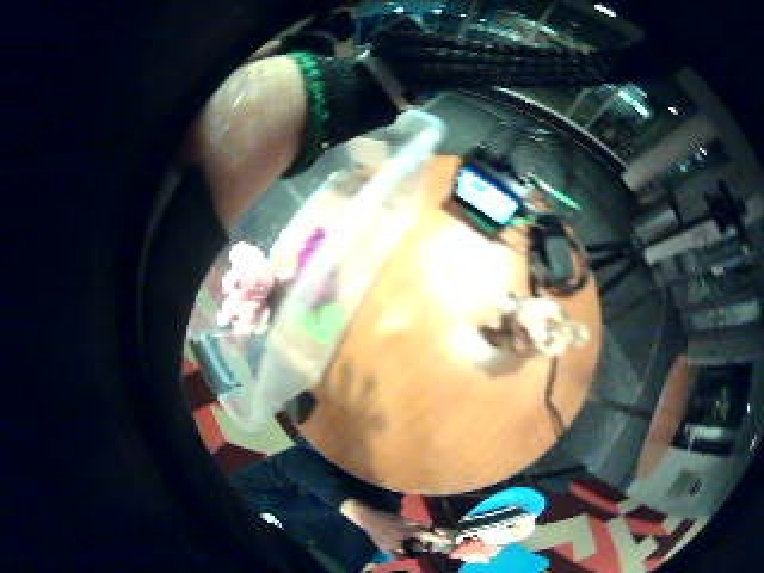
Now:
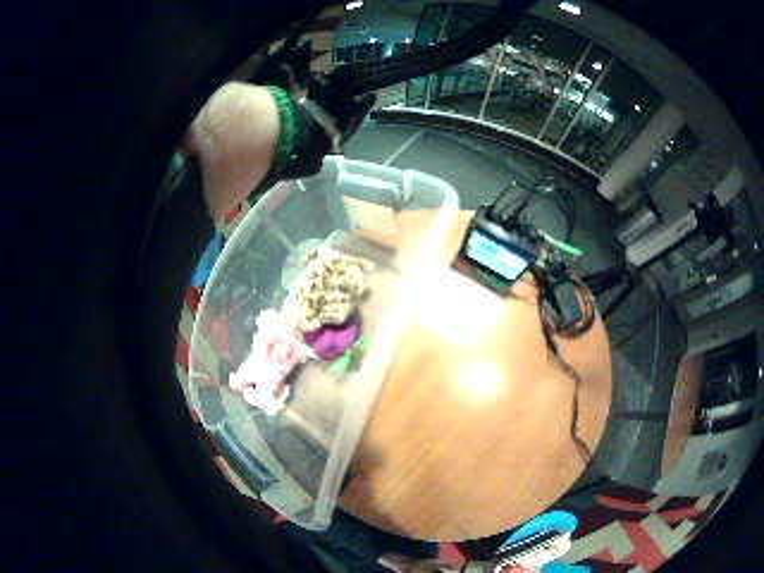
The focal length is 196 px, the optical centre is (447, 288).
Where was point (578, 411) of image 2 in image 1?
[556, 375]
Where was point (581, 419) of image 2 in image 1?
[558, 384]
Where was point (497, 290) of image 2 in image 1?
[486, 232]
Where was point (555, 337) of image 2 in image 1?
[540, 291]
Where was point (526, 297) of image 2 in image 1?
[514, 244]
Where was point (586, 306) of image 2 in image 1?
[578, 268]
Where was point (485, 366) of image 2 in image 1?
[463, 305]
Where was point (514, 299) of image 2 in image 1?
[502, 244]
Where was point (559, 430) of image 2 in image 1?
[533, 391]
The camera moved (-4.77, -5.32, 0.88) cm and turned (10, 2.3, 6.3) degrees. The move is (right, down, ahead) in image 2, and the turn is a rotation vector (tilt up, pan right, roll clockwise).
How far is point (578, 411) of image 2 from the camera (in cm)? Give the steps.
Same point in image 1: (556, 375)
Lens distortion: too large to triangulate
Depth by eye ~ 30.9 cm
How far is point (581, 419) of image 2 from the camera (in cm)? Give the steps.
Same point in image 1: (558, 384)
Lens distortion: too large to triangulate
Depth by eye ~ 30.2 cm
